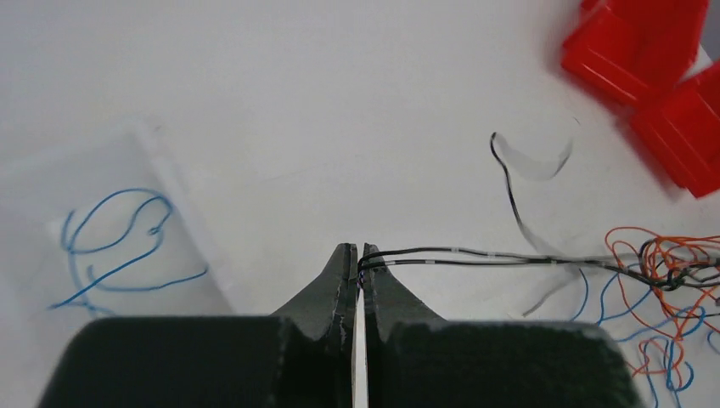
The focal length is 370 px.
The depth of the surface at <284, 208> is 33.7 centimetres.
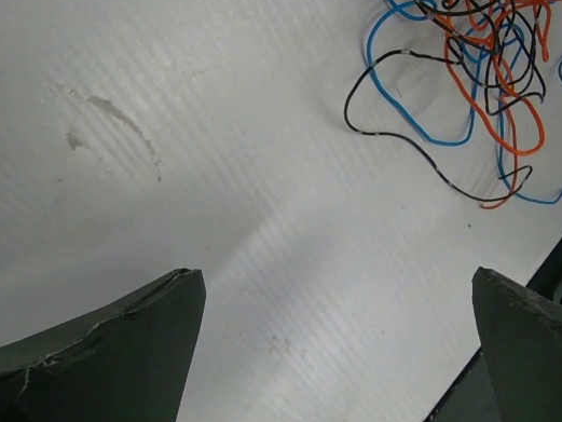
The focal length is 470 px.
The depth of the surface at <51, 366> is 7.8 centimetres.
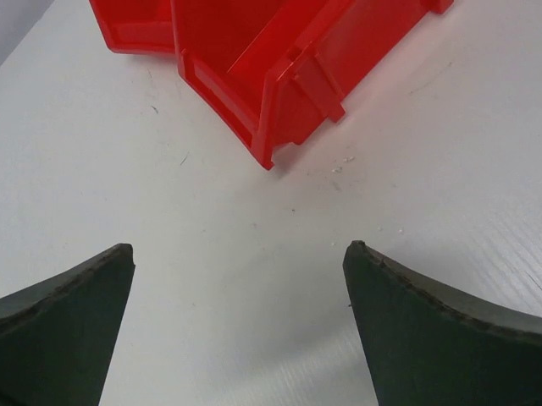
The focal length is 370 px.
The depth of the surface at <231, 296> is 26.1 centimetres.
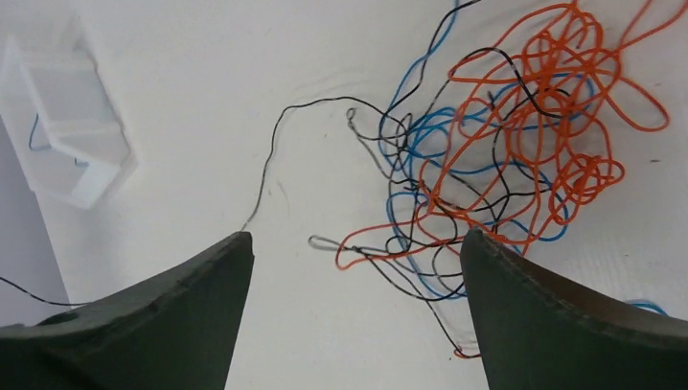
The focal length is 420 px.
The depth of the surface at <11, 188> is 77.0 centimetres.
